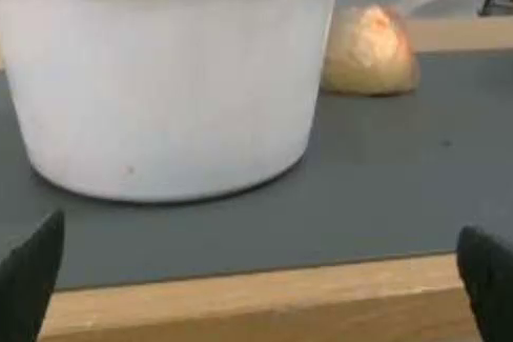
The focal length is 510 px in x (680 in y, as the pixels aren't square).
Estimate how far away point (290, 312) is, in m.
0.24
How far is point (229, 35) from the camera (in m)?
0.26
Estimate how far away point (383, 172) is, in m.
0.34
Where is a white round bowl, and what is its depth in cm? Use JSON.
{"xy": [162, 67], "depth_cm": 25.7}
